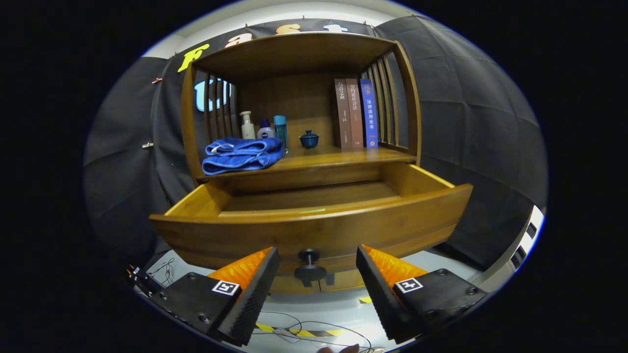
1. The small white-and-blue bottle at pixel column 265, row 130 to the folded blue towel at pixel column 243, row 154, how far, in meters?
The distance is about 0.231 m.
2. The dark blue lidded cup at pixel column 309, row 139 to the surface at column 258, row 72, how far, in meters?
The distance is about 0.375 m.
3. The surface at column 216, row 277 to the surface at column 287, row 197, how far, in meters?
The distance is about 0.364 m.
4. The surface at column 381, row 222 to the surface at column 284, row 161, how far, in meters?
The distance is about 0.288 m.
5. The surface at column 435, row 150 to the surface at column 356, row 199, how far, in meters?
The distance is about 0.698 m.
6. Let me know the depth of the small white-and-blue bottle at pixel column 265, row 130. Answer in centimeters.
Looks like 50.6 cm.
